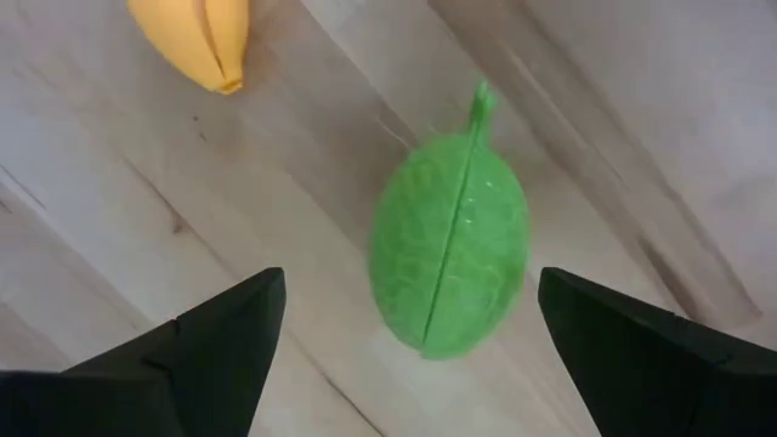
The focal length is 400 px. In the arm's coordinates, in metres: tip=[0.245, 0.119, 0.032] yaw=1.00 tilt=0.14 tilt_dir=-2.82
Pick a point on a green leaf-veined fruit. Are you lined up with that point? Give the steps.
Green leaf-veined fruit: pixel (449, 248)
Going straight down, the gripper lands at: (425, 282)
Offset right in the picture ≈ 0.006 m
Offset up in the picture ≈ 0.010 m
Picture right, in the arm's axes = (cos(yaw), sin(yaw)) = (cos(1.00), sin(1.00)) = (0.540, 0.841)
Picture up, in the arm's axes = (-sin(yaw), cos(yaw)) = (-0.841, 0.540)
Move = offset right * picture right + offset up * picture up = 0.006 * (0.540, 0.841) + 0.010 * (-0.841, 0.540) = (-0.005, 0.010) m
Goal = tip + move = (0.245, 0.119) + (-0.005, 0.010) = (0.240, 0.129) m
Distance to move = sqrt((-0.005)^2 + 0.010^2) = 0.011 m
Lined up (within 0.02 m)? 0.011 < 0.02, so yes
